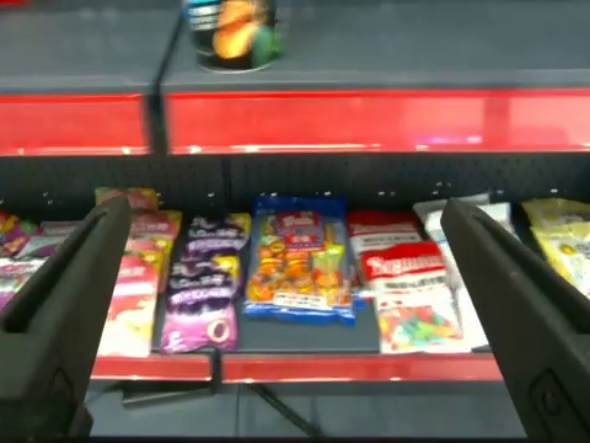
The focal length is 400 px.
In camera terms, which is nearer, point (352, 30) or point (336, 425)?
point (352, 30)

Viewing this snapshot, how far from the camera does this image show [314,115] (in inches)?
10.45

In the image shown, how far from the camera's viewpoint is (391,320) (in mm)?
588

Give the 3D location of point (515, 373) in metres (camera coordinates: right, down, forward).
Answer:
(0.052, 0.036, 0.097)

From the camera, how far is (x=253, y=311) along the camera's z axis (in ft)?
1.87

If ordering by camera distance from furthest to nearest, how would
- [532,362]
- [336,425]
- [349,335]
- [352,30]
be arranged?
1. [336,425]
2. [349,335]
3. [352,30]
4. [532,362]

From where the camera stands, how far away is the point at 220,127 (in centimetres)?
26.3

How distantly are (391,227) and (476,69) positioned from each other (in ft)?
1.43

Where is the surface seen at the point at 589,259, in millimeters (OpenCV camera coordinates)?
(465, 60, 672)

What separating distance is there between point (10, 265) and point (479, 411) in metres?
1.00

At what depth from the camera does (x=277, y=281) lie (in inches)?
23.43

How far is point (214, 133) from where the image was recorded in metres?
0.26

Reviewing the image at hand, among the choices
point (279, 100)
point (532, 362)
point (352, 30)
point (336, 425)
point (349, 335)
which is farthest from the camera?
point (336, 425)

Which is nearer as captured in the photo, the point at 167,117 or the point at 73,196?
the point at 167,117

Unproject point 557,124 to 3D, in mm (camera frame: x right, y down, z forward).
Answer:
(172, -63, 278)

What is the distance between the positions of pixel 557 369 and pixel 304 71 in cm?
23.4

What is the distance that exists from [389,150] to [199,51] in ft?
0.48

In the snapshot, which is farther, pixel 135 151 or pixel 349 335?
pixel 349 335

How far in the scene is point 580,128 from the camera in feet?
0.92

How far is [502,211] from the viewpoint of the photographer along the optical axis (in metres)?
0.69

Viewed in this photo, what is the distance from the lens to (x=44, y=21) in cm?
33.5

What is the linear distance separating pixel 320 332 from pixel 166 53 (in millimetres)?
422

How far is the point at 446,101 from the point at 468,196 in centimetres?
54.4
